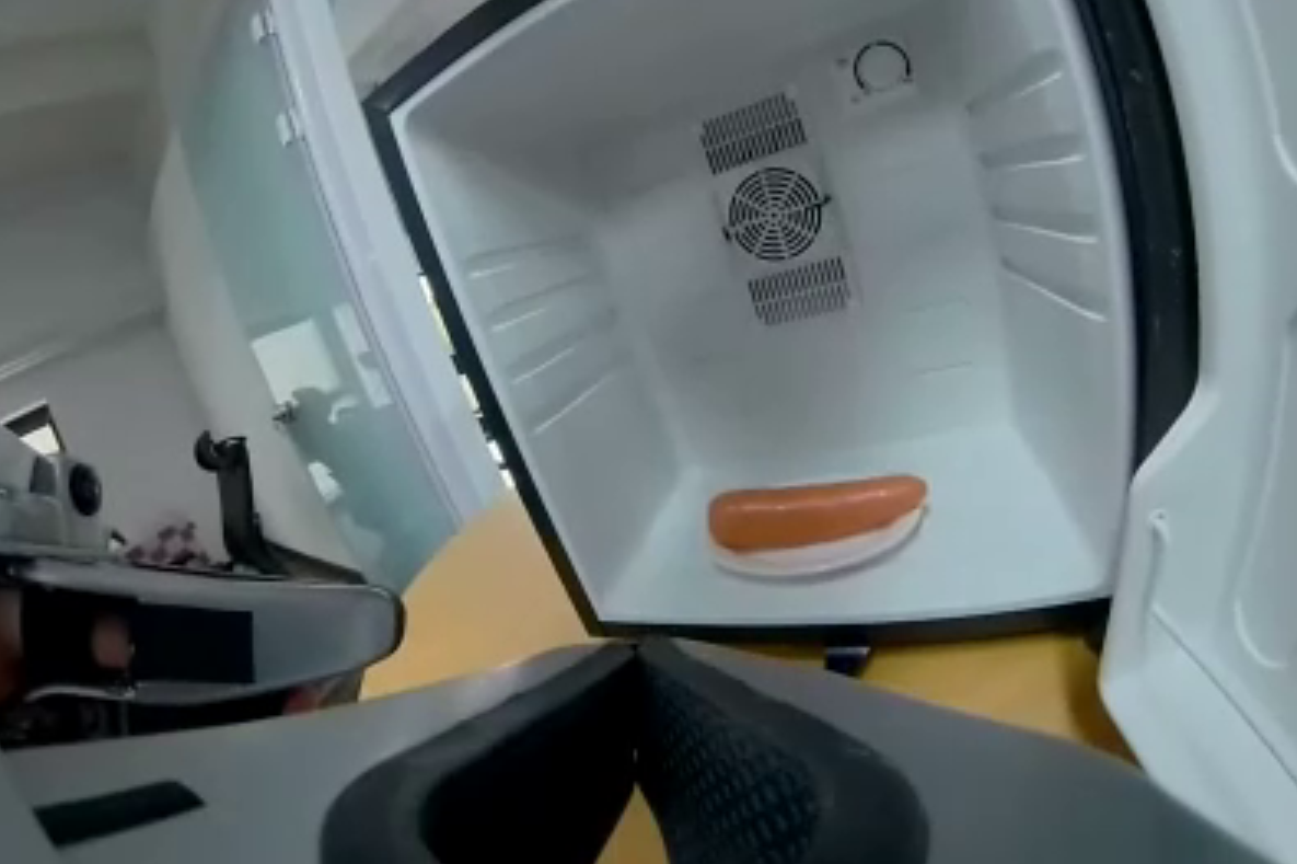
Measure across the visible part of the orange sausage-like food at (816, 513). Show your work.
Real size ~ 16.7 cm
Edges: (710, 524), (922, 504)
Size in the image = sqrt((922 - 710)**2 + (524 - 504)**2) = 213 px
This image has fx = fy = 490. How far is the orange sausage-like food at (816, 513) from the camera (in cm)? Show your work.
Distance = focal length * real size / size in the image = 490 * 16.7 / 213 = 38.4 cm
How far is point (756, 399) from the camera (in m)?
0.495
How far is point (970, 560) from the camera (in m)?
0.295
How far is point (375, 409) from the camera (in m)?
1.324
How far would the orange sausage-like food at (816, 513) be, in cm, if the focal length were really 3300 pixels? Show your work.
Distance = focal length * real size / size in the image = 3300 * 16.7 / 213 = 258.7 cm
